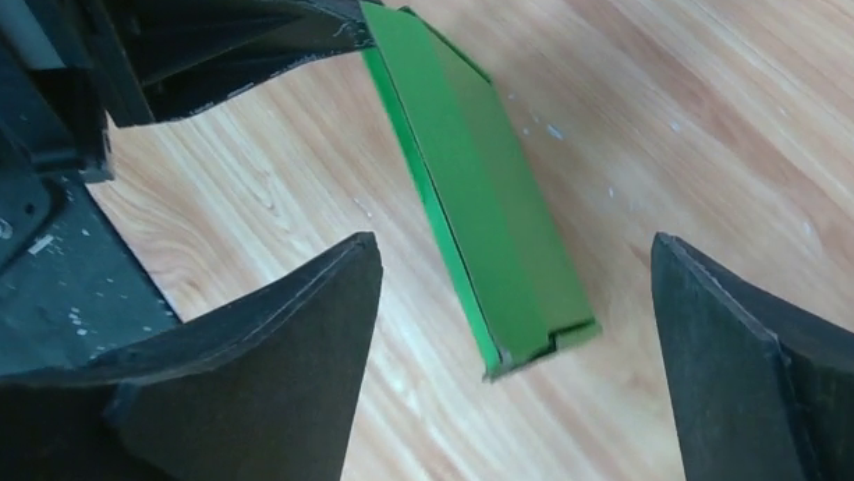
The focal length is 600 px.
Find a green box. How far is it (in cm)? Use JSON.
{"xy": [518, 287], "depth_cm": 17.9}
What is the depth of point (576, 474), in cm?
26.2
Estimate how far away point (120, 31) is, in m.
0.14
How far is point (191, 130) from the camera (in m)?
0.33
